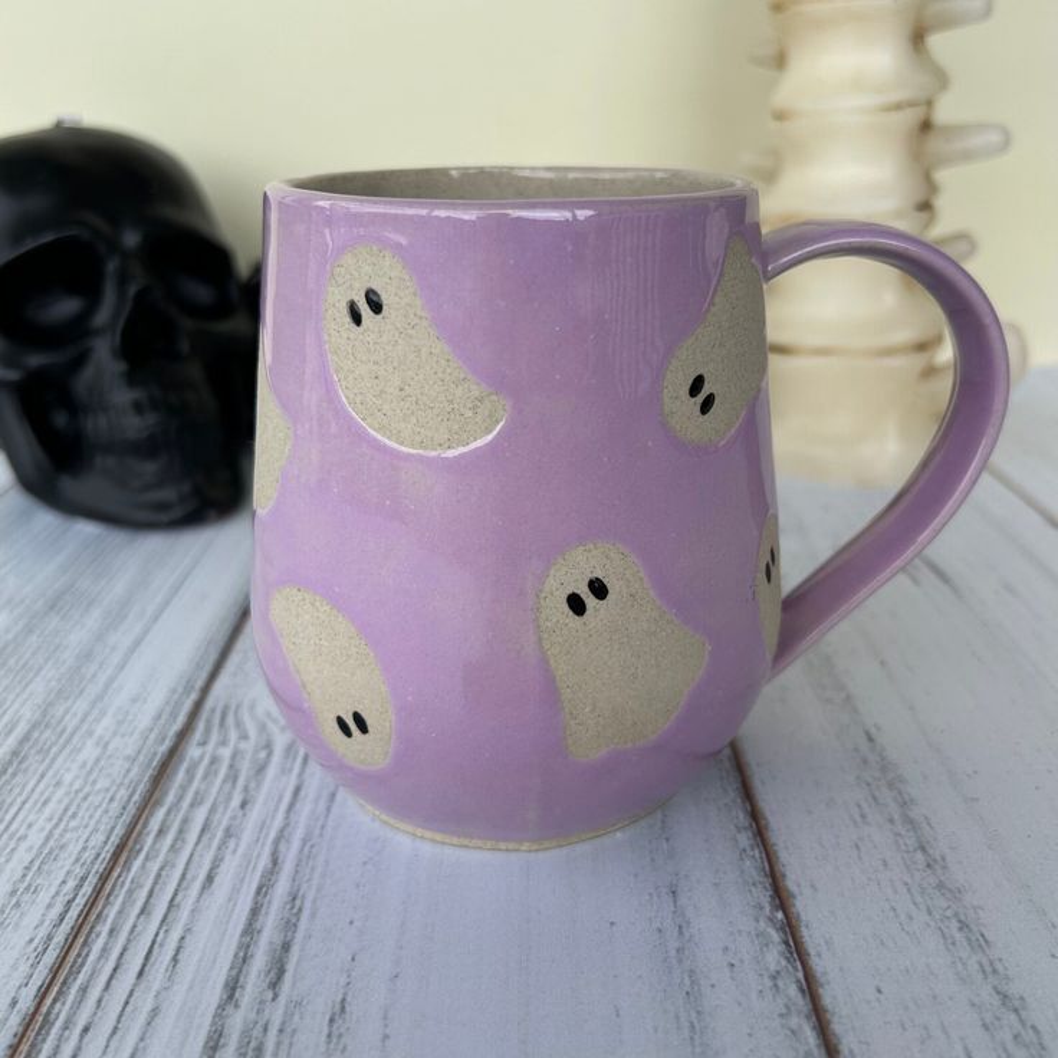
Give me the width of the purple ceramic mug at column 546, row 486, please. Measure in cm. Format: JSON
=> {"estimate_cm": 10.1}
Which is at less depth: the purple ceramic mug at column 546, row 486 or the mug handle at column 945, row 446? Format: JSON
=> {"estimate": "purple ceramic mug"}
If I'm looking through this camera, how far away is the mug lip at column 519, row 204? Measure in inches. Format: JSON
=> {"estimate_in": 10.0}
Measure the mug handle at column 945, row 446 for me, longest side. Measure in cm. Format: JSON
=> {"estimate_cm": 8.0}
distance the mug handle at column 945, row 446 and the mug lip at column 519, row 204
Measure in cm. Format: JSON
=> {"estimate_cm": 9.9}
